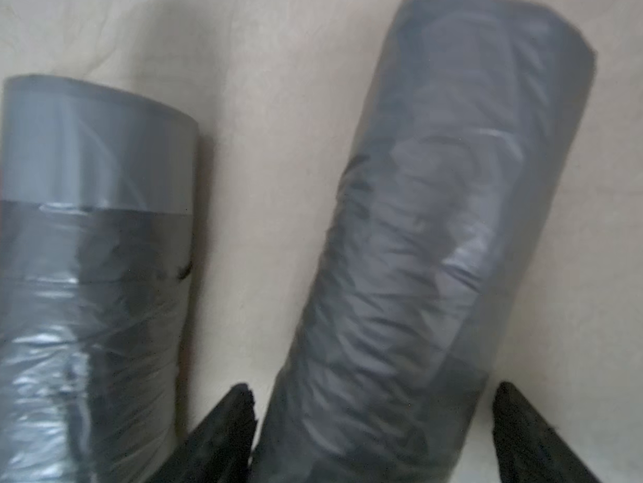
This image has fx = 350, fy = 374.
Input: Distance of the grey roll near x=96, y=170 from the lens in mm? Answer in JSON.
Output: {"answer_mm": 89}
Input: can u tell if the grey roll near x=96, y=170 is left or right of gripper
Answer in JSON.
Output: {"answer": "left"}
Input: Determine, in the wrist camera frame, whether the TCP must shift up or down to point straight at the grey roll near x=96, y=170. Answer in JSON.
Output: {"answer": "up"}
